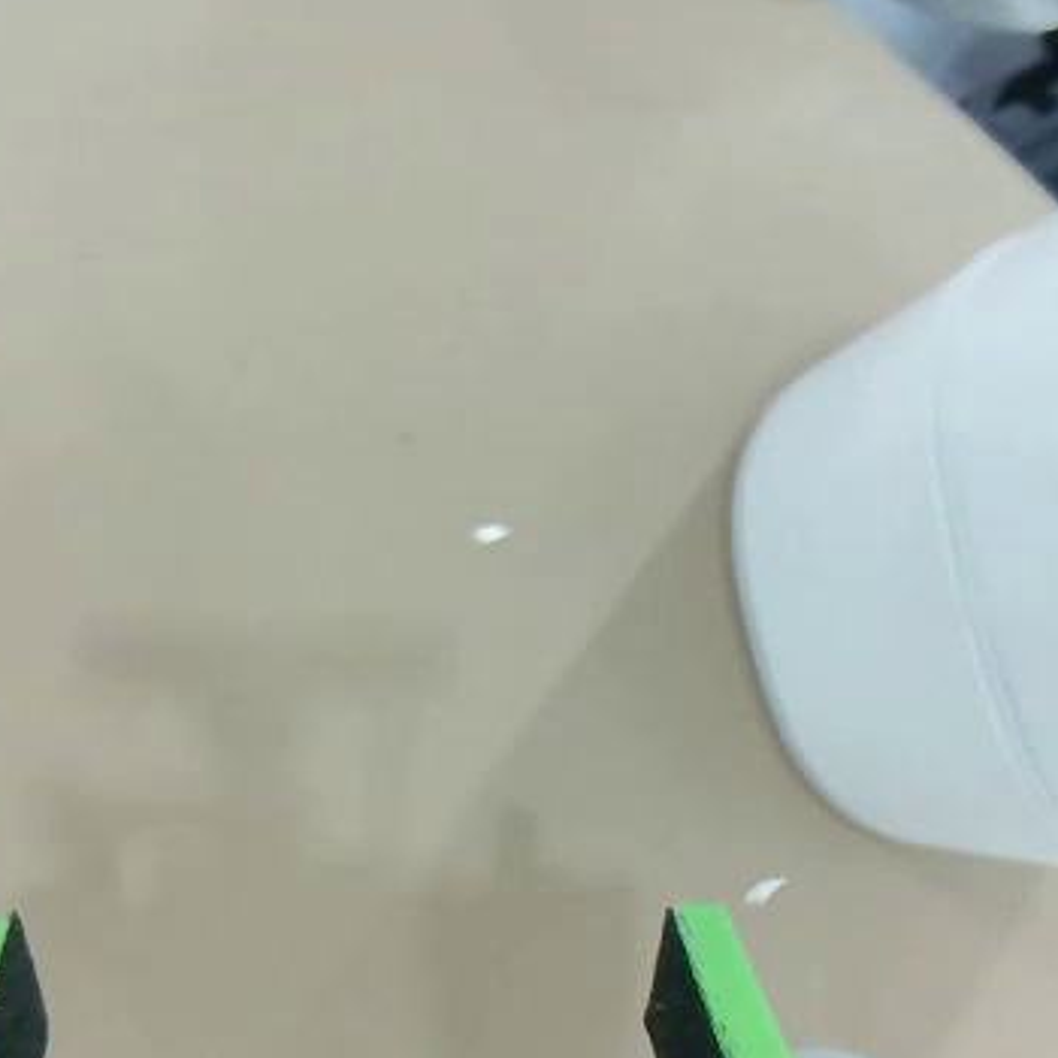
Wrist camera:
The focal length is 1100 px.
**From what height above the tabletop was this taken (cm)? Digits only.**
24.6

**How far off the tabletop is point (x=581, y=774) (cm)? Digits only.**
0.0

